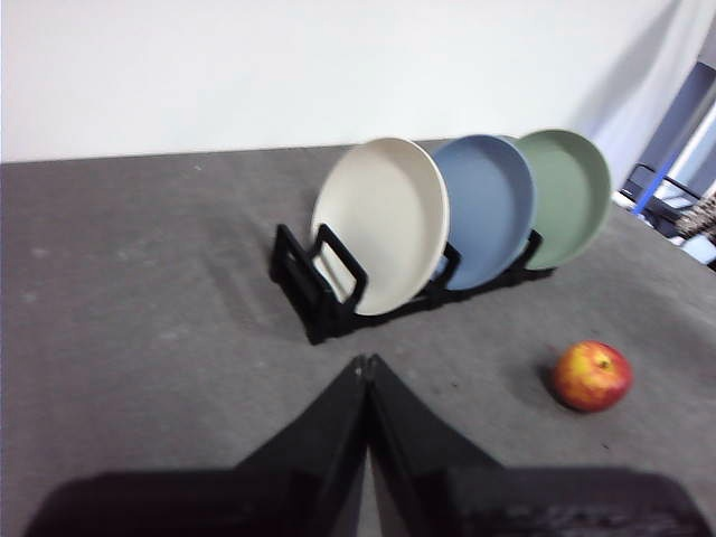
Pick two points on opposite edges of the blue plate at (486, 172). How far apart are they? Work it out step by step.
Real size ≈ 18.2 cm
Edges: (480, 136), (495, 276)
Size in pixels = √((495 - 480)² + (276 - 136)²) = 141 px
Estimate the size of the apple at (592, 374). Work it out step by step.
Real size ≈ 7.9 cm
Edges: (565, 403), (617, 350)
Size in pixels = √((617 - 565)² + (403 - 350)²) = 74 px
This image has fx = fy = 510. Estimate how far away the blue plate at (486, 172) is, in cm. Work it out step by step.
Depth = focal length × real size / size in pixels = 510 × 18.2 / 141 = 65.8 cm
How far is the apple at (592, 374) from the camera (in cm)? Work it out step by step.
Depth = focal length × real size / size in pixels = 510 × 7.9 / 74 = 54.4 cm
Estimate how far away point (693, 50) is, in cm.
135.4
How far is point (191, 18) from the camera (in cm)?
67.7
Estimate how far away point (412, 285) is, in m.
0.530
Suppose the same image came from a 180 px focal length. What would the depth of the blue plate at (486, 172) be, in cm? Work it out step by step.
Depth = focal length × real size / size in pixels = 180 × 18.2 / 141 = 23.2 cm
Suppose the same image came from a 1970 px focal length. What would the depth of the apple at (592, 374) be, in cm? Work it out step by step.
Depth = focal length × real size / size in pixels = 1970 × 7.9 / 74 = 210.3 cm
